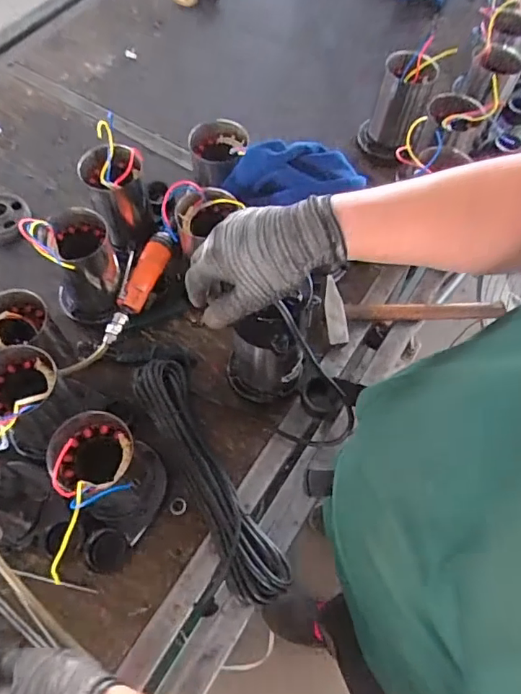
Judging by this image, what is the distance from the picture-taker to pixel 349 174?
0.723 m

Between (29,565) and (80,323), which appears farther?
(80,323)

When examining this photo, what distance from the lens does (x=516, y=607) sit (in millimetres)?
236

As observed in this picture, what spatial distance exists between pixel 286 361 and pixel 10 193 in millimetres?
615

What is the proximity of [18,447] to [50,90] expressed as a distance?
0.774 metres

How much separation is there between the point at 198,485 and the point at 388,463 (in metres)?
0.334

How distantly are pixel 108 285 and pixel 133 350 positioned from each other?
106 millimetres

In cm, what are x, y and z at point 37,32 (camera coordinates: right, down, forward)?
(-52.4, -73.9, 119.2)

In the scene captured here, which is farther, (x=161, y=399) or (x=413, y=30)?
(x=413, y=30)

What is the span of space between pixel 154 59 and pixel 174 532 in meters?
1.049

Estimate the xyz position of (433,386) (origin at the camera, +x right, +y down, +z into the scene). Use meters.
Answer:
(0.137, 0.031, 0.403)

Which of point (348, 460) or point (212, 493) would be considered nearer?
point (348, 460)

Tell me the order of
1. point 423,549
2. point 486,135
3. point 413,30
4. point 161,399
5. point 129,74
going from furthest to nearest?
point 413,30, point 129,74, point 486,135, point 161,399, point 423,549

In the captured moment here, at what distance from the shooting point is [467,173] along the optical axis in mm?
449

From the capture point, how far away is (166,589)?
65.1 cm

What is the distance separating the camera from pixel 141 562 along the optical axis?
2.174 ft

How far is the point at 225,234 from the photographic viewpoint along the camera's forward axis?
0.474 metres

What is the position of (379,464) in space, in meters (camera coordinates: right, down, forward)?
(0.097, 0.096, 0.416)

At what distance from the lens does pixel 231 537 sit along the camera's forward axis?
2.081 ft

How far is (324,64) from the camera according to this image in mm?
1246

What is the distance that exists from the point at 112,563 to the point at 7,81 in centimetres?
99.1

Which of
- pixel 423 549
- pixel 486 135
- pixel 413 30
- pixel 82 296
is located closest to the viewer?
pixel 423 549

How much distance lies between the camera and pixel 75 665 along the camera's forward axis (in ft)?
1.518
